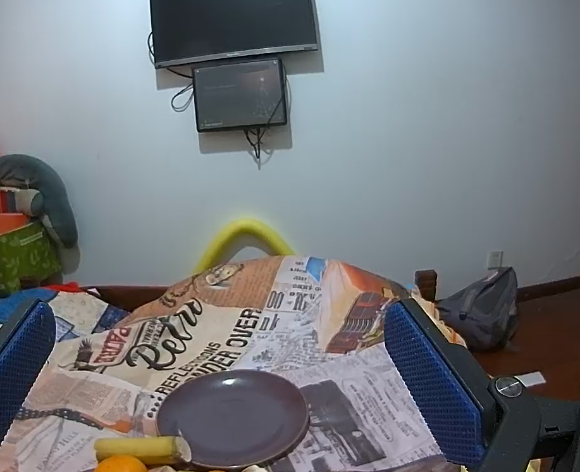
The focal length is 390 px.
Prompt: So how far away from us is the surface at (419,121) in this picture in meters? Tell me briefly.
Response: 1.66 metres, roughly.

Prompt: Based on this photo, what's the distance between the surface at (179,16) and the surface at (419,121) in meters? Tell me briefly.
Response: About 1.17 metres.

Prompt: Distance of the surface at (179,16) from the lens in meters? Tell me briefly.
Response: About 1.48 metres from the camera.

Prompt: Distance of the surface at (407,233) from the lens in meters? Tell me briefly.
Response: Estimated at 1.80 metres.

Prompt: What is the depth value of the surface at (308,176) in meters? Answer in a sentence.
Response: I'd say 1.73 metres.

